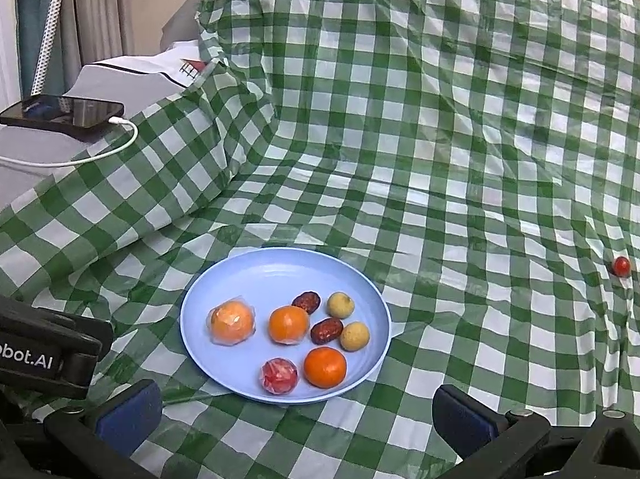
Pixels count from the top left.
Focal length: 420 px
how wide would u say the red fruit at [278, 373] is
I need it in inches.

around 1.2 in

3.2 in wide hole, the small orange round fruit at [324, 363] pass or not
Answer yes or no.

yes

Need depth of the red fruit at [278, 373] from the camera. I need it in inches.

around 13.3 in

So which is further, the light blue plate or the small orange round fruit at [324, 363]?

the light blue plate

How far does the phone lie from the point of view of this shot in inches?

around 15.6 in

